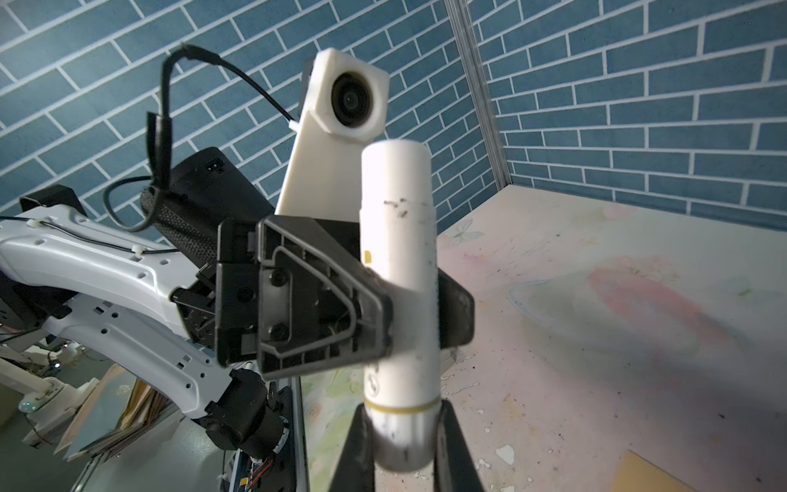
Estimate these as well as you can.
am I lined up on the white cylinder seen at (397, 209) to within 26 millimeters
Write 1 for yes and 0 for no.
0
